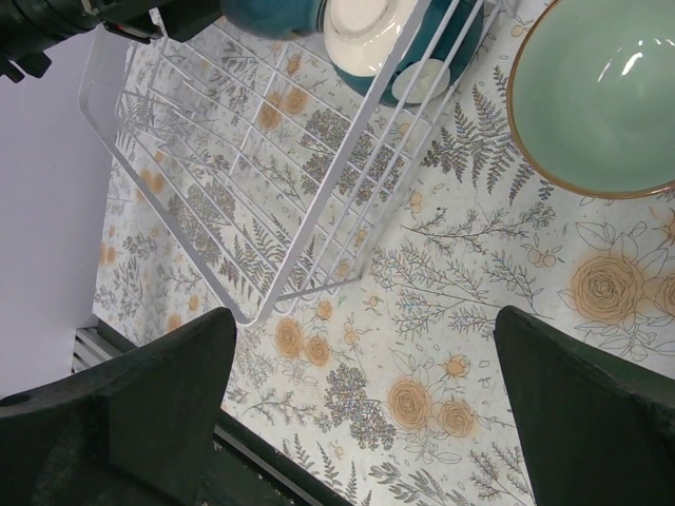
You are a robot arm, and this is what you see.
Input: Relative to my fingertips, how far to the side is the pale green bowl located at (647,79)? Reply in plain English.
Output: Around 0.163 m right.
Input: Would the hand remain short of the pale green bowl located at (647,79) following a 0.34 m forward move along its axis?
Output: No
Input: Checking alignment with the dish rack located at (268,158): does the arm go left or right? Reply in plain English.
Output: Should be left.
